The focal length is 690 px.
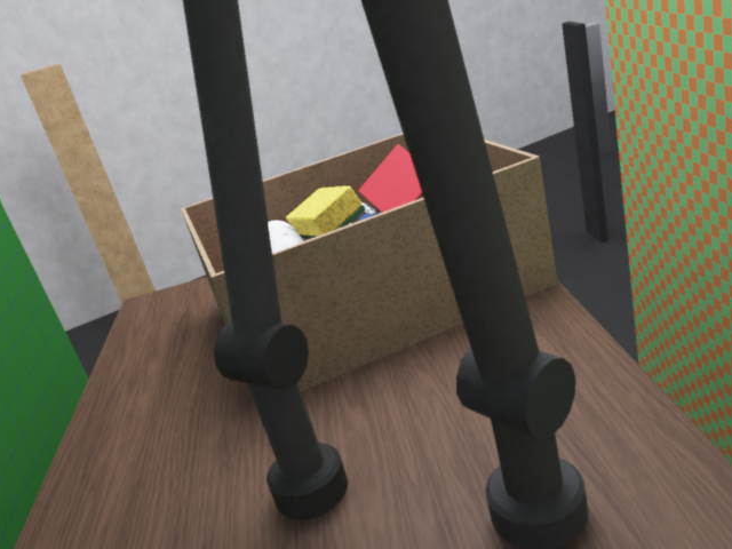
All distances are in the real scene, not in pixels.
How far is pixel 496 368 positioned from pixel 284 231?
20.08 inches

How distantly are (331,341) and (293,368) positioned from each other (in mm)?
228

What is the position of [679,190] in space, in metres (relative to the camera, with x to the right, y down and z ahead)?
(0.474, -0.127, 1.045)

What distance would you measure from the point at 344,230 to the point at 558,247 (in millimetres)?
2257

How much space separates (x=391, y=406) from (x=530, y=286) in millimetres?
256

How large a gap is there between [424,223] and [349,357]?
0.586 ft

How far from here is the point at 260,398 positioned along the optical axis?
57.6 cm

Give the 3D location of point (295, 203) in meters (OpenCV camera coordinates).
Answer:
(-0.105, -0.107, 1.038)

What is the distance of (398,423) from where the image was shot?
2.314ft

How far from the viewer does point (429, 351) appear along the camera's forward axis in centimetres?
81.2

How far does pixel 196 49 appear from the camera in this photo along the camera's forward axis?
1.670ft

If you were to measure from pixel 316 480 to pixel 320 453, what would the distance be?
26 mm

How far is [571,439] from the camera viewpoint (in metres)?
0.623

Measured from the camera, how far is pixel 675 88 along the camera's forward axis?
0.978 meters

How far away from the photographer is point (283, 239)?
0.900 meters

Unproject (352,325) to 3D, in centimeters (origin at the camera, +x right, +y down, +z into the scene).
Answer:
(-1.5, 5.9, 79.9)

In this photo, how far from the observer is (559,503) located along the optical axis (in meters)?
0.515

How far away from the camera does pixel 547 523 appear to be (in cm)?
50.7
